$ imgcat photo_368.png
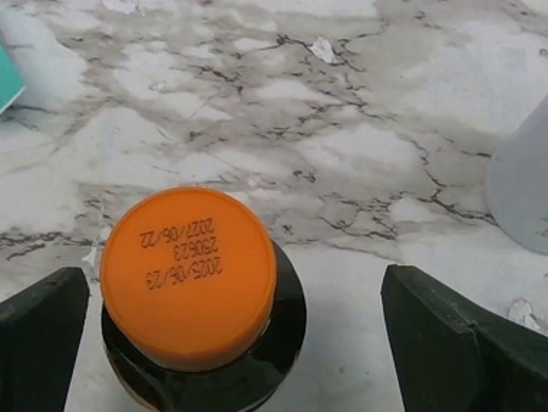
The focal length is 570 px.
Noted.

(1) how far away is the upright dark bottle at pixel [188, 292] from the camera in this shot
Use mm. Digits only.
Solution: 88
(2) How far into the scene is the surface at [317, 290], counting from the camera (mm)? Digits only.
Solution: 190
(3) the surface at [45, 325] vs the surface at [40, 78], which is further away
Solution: surface at [40, 78]
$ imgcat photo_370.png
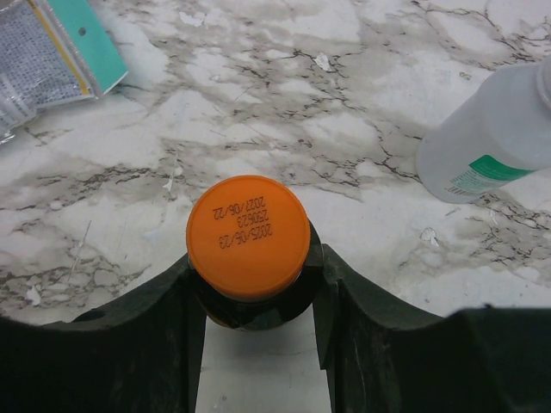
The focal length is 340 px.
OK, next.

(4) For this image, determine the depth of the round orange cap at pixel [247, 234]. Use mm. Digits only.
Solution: 85
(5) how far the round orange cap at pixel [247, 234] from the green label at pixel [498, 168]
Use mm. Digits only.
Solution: 120
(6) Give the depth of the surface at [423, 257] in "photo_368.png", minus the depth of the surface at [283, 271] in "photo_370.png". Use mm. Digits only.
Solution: 114
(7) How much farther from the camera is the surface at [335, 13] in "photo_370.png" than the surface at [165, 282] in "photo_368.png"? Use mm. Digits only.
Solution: 128
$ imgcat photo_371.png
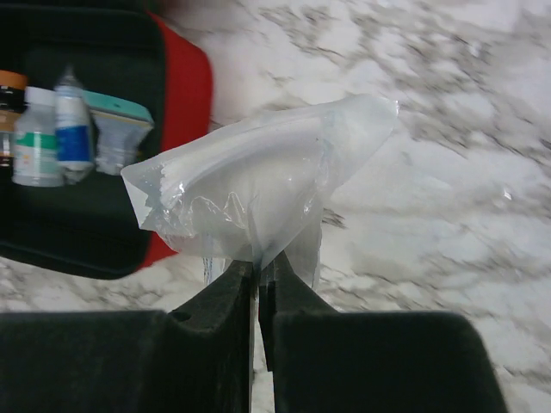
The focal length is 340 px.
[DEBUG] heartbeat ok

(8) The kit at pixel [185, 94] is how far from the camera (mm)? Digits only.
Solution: 285
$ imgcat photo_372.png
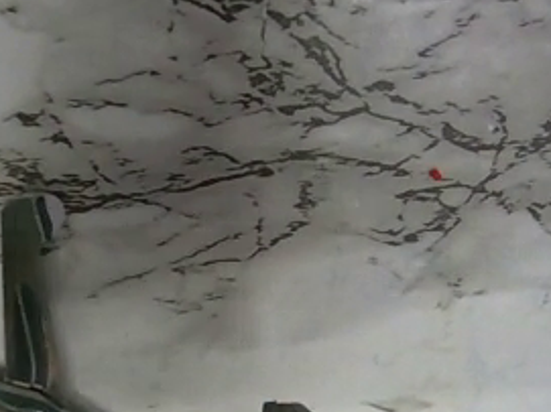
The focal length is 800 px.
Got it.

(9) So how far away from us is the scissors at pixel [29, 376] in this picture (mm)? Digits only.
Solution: 154
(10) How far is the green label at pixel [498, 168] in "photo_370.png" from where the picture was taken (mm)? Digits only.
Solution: 144
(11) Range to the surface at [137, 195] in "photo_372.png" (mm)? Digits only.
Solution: 135
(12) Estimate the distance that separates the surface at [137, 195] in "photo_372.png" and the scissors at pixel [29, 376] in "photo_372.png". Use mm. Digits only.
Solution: 48
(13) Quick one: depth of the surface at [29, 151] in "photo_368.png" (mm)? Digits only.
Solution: 205
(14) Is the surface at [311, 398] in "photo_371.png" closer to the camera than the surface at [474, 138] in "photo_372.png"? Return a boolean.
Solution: true
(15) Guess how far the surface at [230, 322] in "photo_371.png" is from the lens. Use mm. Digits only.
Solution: 68
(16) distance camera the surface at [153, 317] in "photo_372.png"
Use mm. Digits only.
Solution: 152
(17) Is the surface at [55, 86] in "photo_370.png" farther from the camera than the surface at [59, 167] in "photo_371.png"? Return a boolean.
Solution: false
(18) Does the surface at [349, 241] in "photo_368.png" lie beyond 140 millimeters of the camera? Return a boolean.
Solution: true
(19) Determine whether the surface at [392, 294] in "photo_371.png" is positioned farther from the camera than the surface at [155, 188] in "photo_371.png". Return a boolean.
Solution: true
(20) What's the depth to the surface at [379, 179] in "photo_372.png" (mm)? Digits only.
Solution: 142
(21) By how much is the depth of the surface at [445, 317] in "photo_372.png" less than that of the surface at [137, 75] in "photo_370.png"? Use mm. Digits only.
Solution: 35
